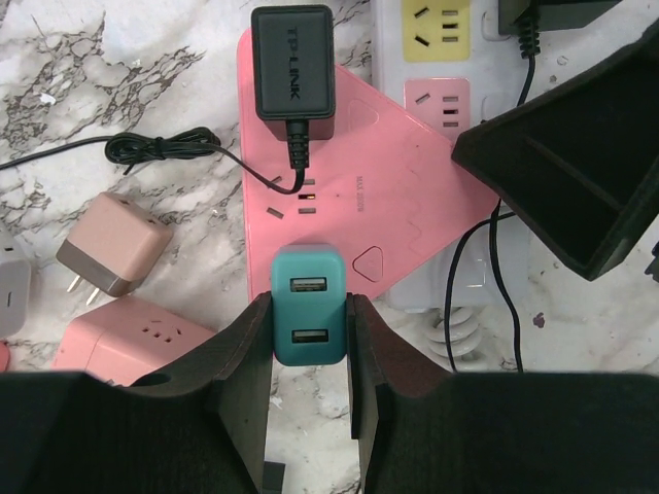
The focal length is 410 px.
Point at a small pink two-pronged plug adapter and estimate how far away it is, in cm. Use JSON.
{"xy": [113, 247], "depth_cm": 21.3}
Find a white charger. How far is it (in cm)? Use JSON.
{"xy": [14, 265], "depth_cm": 21.1}
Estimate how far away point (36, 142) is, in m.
0.231
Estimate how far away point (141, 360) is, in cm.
18.7
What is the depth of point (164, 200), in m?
0.237
